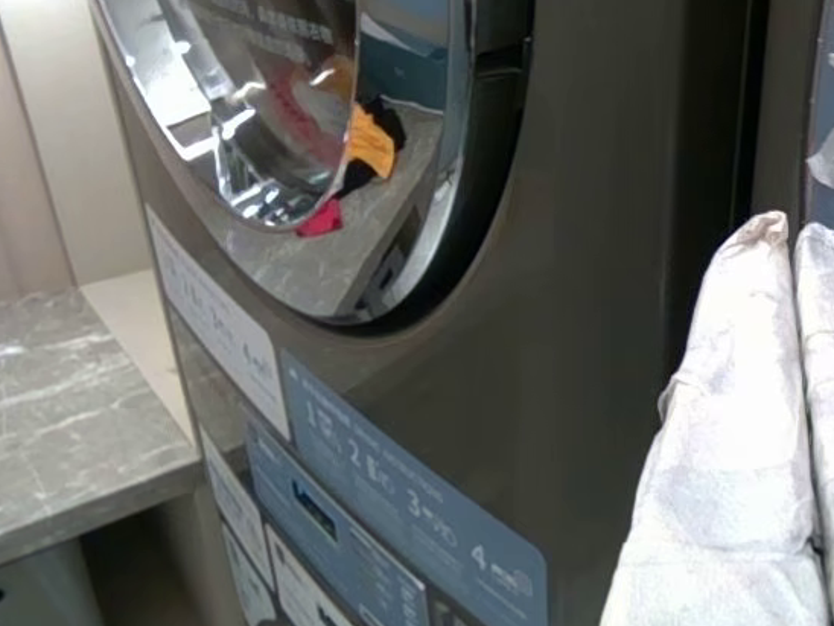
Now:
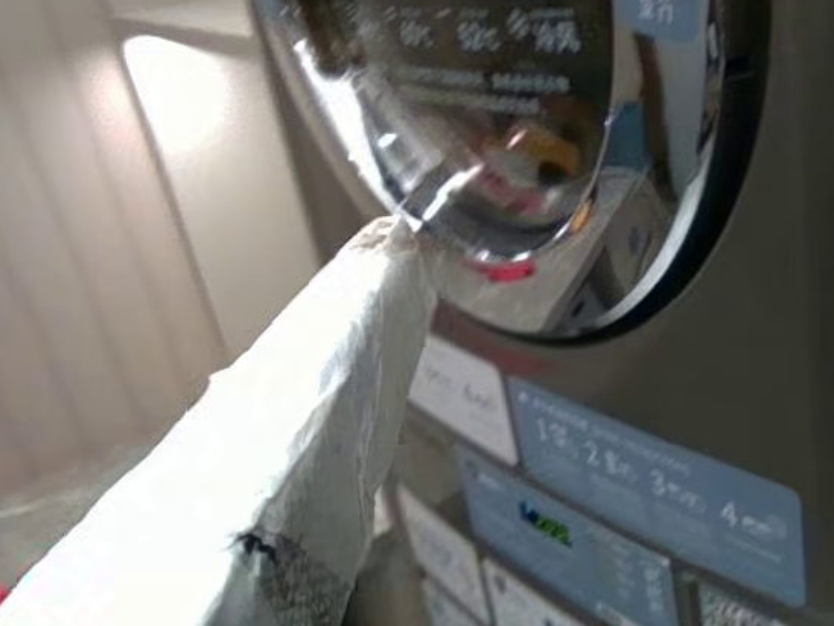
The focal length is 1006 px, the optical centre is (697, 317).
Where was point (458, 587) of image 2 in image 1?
[248, 543]
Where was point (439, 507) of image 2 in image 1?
[227, 457]
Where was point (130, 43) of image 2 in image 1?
out of view
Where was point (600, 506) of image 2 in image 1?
[363, 508]
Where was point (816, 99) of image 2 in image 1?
[582, 120]
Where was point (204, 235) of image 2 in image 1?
[45, 103]
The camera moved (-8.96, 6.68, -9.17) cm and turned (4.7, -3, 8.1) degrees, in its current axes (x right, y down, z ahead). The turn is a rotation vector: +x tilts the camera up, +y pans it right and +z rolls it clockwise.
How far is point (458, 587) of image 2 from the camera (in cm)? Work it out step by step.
Same point in image 1: (248, 543)
Lens distortion: small
Corrected for the turn = (248, 543) rotated by (-4.7, 3, -8.1) degrees = (341, 684)
Shift in x = 341 − 458 = -117 px
Pixels from centre = 341 − 697 = -356 px
Depth = (focal length × move right − pixels from centre × move ahead) ÷ shift = (1006 × (-8.96) − (-356) × (-9.17)) ÷ (-117) = (-9013.76 − 3264.52) ÷ (-117) = -12278.28 ÷ (-117) = 104.9 cm
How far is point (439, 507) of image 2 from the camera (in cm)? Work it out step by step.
Same point in image 1: (227, 457)
Lens distortion: small
Corrected for the turn = (227, 457) rotated by (-4.7, 3, -8.1) degrees = (312, 599)
Shift in x = 312 − 439 = -127 px
Pixels from centre = 312 − 697 = -385 px
Depth = (focal length × move right − pixels from centre × move ahead) ÷ shift = (1006 × (-8.96) − (-385) × (-9.17)) ÷ (-127) = (-9013.76 − 3530.45) ÷ (-127) = -12544.21 ÷ (-127) = 98.8 cm
